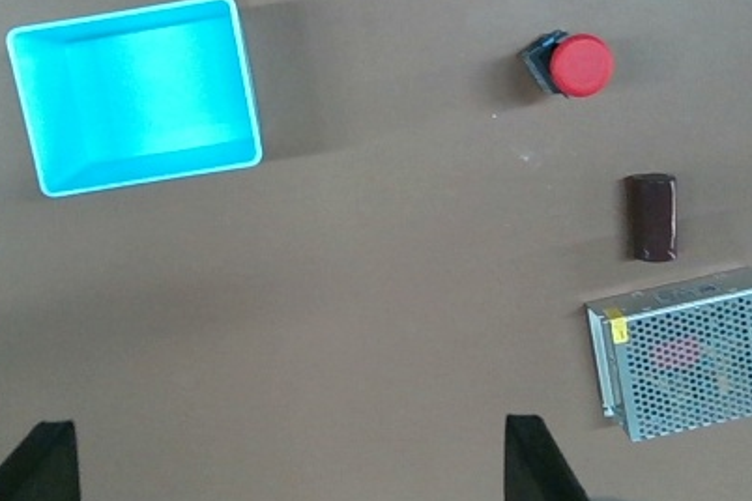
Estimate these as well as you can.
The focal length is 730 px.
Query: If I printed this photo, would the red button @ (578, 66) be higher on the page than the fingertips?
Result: yes
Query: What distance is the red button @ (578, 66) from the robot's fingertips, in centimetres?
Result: 34.2 cm
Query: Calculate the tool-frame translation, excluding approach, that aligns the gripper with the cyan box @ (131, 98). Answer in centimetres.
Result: 14.0 cm to the left, 7.6 cm up
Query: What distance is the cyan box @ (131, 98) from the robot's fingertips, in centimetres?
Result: 39.8 cm
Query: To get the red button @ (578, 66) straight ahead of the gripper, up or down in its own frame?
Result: up
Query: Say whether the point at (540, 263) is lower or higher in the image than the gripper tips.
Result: higher
